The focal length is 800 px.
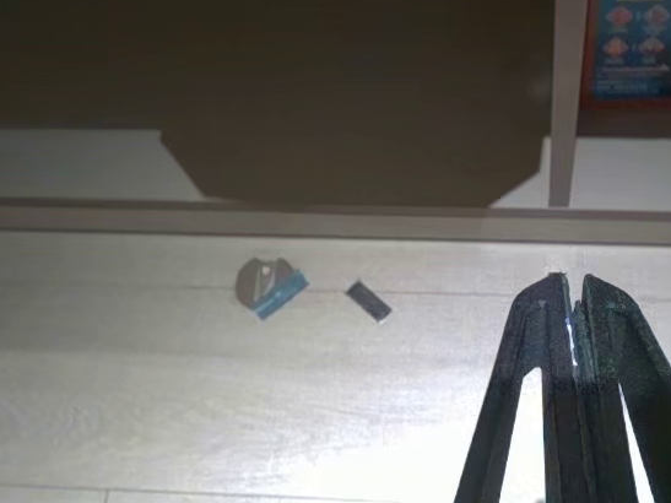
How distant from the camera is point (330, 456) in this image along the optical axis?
0.721 meters

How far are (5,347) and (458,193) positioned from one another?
461 mm

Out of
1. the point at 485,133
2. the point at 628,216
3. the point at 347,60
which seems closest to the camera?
the point at 628,216

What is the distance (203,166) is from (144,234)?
115 millimetres

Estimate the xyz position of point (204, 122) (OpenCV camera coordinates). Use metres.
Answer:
(-0.116, -0.119, 0.804)

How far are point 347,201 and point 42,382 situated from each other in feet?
1.112

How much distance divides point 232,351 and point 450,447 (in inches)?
8.95

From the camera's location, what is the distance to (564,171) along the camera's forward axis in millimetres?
638

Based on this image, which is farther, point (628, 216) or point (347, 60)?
point (347, 60)

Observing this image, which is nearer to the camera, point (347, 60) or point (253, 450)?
point (253, 450)

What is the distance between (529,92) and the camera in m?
0.739

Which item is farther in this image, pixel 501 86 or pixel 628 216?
pixel 501 86

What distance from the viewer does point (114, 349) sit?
32.05 inches

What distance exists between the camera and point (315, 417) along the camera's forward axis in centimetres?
74.0

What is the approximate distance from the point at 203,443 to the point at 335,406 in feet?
0.408

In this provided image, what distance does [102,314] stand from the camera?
832 millimetres

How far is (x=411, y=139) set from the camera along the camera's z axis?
0.751 metres

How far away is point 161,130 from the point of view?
0.811 meters

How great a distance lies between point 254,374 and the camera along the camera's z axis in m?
0.771

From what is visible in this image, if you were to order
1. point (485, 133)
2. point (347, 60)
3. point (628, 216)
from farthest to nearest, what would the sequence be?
point (347, 60) → point (485, 133) → point (628, 216)

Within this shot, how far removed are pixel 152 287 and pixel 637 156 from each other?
47.9cm

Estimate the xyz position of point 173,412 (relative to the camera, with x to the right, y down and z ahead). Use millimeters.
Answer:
(-145, 150, 774)

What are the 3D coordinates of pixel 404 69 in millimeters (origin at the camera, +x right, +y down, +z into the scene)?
(68, -171, 778)
